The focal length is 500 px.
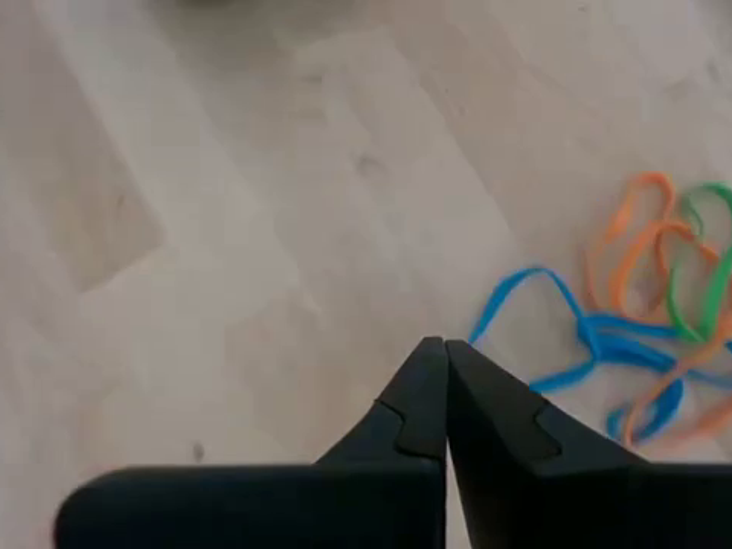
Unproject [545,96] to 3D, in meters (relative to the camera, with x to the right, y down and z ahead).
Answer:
(0.084, -0.083, 0.227)

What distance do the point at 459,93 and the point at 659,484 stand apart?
0.728 ft

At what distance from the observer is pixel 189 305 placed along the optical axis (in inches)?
9.16

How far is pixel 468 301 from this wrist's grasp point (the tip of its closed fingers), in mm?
118

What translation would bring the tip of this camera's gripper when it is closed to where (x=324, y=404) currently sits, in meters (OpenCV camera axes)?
(-0.036, 0.039, 0.115)

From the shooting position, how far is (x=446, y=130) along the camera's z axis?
23.0 centimetres

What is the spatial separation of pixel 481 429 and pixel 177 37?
24.6cm

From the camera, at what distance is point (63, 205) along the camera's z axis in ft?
0.794

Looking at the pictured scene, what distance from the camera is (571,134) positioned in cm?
22.4

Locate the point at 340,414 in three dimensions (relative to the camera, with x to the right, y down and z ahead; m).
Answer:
(-0.011, 0.063, 0.222)

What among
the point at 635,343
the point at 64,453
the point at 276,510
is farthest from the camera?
the point at 64,453

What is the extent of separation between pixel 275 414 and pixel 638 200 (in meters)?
0.192

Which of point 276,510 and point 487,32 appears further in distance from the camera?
point 487,32

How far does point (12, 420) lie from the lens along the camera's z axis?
0.771 feet

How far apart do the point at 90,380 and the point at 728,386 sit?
287 millimetres

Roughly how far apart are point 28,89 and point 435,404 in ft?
0.883

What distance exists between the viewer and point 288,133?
23.6cm

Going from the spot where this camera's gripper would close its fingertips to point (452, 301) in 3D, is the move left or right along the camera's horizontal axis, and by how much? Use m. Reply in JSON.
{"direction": "right", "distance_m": 0.022}

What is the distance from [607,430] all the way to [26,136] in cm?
30.4

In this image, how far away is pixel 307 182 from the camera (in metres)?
0.233

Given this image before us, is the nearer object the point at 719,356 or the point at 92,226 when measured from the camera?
the point at 719,356

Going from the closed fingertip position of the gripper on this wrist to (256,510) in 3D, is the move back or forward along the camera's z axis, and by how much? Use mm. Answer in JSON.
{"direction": "back", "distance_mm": 72}

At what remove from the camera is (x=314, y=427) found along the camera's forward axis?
223 mm

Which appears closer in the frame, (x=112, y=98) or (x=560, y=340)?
(x=560, y=340)

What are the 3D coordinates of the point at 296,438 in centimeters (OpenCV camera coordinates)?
(-3.1, 7.3, 22.3)

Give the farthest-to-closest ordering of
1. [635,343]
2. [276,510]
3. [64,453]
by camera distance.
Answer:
[64,453] > [635,343] > [276,510]

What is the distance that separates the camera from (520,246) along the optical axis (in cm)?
22.2
